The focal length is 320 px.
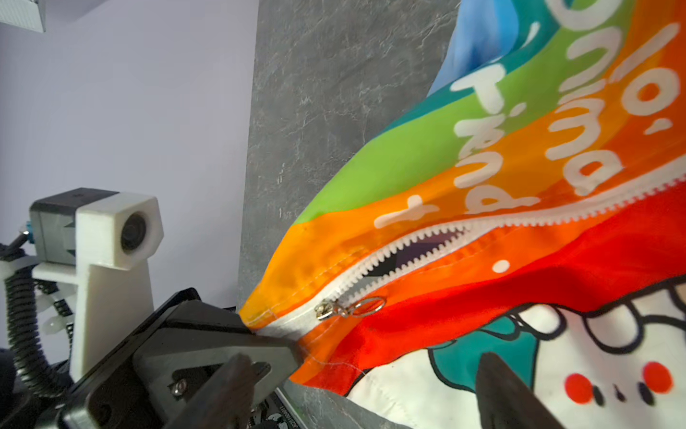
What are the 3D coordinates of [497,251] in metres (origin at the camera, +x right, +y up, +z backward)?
(0.077, -0.017, -0.157)

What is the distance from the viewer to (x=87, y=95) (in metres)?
0.53

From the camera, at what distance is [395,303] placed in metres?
0.18

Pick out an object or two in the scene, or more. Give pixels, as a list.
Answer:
- small rainbow-striped fabric jacket (547, 119)

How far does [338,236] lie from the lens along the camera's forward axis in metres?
0.14

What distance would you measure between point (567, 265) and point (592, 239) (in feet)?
0.05

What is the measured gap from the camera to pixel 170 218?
620mm

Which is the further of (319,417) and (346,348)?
(319,417)

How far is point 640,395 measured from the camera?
130 millimetres

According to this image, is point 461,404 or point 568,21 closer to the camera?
point 568,21

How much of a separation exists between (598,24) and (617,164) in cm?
5.7

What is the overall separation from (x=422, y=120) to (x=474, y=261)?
7.7cm

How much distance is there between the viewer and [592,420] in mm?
140

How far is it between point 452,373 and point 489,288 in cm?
6.6

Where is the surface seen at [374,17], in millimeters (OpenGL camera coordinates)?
(33, 194, -321)

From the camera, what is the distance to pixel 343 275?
0.497 feet

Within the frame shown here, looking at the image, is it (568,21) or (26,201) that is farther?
(26,201)

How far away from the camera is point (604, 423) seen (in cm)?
13.8
